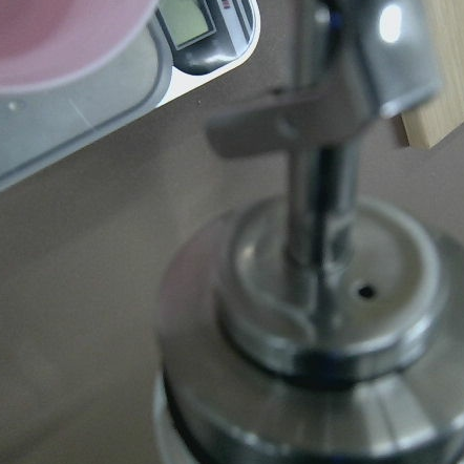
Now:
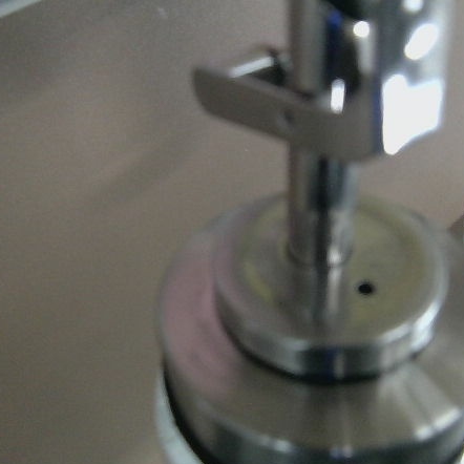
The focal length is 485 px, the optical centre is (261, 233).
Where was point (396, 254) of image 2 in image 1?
moved
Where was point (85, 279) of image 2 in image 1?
hidden
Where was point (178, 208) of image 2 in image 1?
hidden
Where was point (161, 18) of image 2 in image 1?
hidden
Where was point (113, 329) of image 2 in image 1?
hidden
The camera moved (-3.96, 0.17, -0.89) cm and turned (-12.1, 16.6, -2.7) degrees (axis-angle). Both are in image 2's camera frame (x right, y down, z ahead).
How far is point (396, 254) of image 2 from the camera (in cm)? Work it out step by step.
Match in image 1: it moved, so can't triangulate
Estimated depth ~ 11.6 cm
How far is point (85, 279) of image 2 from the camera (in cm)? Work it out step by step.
Match in image 1: hidden, so can't triangulate
Estimated depth ~ 27.7 cm
